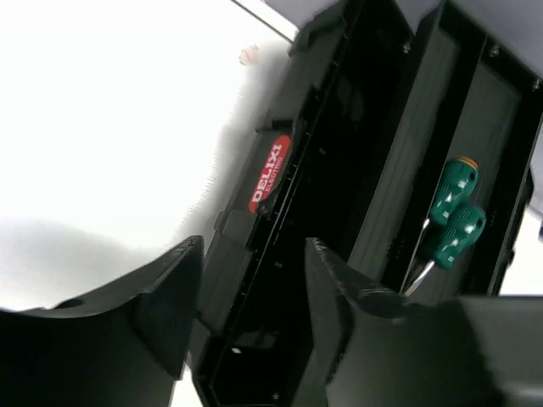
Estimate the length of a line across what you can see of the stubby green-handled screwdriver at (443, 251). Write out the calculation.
Physical size: about 2.6 cm
Edge pixels: (429, 239), (454, 261)
Apparent size = sqrt((454 - 429)^2 + (261 - 239)^2) = 33 px
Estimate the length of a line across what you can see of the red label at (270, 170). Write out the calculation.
Physical size: about 7.5 cm
Edge pixels: (254, 212), (285, 136)
Apparent size = sqrt((285 - 254)^2 + (212 - 136)^2) = 82 px
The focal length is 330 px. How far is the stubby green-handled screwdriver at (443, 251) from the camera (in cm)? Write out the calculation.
Distance from the camera = focal length * physical size / apparent size = 330 * 2.6 / 33 = 26.0 cm
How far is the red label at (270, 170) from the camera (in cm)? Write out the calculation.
Distance from the camera = focal length * physical size / apparent size = 330 * 7.5 / 82 = 30.2 cm
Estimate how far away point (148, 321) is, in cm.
7.9
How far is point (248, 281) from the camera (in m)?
0.272
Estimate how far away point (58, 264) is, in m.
0.367
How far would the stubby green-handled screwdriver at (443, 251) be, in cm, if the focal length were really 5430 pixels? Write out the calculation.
Distance from the camera = focal length * physical size / apparent size = 5430 * 2.6 / 33 = 427.8 cm
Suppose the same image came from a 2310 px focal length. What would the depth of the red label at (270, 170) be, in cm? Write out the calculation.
Distance from the camera = focal length * physical size / apparent size = 2310 * 7.5 / 82 = 211.3 cm
